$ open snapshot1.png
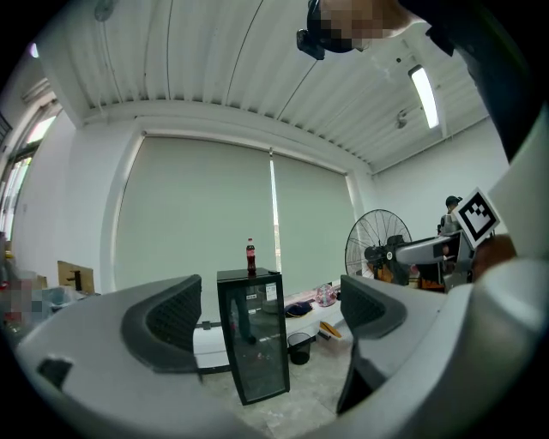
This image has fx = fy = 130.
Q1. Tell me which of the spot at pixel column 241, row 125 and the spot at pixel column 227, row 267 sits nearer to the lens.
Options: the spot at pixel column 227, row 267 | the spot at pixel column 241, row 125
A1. the spot at pixel column 227, row 267

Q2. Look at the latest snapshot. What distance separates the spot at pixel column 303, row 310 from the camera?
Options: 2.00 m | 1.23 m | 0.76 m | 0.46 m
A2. 1.23 m

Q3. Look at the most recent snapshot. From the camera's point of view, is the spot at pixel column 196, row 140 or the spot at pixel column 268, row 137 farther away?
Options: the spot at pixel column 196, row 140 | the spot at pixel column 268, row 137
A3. the spot at pixel column 268, row 137

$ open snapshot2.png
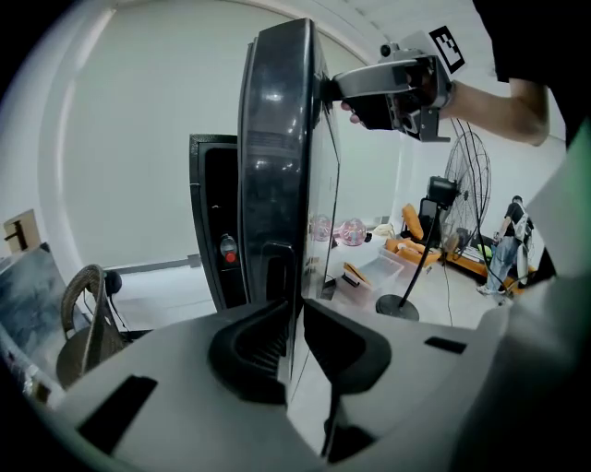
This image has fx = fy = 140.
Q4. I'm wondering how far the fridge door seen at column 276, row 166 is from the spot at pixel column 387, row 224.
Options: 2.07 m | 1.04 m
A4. 2.07 m

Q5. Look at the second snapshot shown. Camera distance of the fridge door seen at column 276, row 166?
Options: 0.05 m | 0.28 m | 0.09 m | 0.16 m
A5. 0.09 m

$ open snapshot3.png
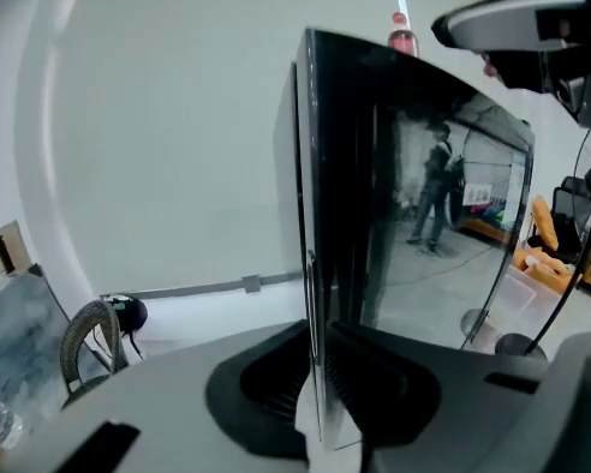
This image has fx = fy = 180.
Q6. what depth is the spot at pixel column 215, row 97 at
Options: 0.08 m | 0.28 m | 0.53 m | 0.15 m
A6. 0.53 m

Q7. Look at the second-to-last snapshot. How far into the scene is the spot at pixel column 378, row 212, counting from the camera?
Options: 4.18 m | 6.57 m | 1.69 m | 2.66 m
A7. 1.69 m

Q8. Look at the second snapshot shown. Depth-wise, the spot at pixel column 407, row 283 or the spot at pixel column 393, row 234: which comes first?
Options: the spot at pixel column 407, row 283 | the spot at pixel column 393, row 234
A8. the spot at pixel column 407, row 283

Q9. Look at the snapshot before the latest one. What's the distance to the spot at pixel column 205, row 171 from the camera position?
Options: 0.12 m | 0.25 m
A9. 0.25 m

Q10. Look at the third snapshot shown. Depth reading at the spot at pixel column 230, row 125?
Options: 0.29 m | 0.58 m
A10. 0.58 m

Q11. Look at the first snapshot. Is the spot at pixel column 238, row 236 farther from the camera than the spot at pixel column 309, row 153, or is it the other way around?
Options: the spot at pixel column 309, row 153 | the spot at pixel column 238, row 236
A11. the spot at pixel column 309, row 153

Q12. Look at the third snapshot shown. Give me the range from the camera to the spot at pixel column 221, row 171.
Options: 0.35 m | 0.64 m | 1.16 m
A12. 0.64 m

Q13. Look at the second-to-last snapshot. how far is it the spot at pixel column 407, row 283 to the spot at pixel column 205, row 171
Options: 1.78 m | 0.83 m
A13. 1.78 m

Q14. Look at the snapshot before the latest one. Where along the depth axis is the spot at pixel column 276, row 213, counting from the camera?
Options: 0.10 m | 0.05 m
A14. 0.10 m

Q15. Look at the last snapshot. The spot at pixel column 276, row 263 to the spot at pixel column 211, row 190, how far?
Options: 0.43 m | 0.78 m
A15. 0.43 m

